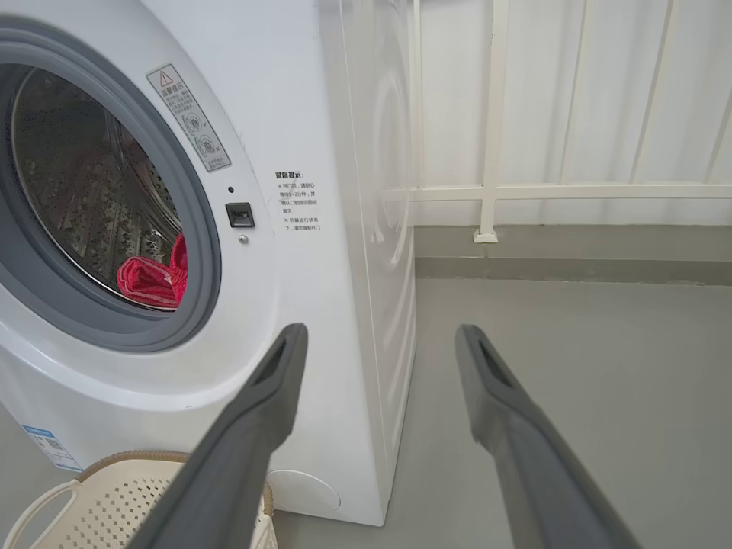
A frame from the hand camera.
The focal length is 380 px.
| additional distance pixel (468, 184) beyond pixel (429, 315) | 25.8 cm |
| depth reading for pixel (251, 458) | 6.6 cm |
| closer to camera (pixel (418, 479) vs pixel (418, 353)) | Pixel (418, 479) |
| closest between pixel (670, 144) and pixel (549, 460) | Pixel (549, 460) |
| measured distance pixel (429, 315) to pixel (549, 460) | 98.4 cm |
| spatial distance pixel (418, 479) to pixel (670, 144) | 119.5 cm |
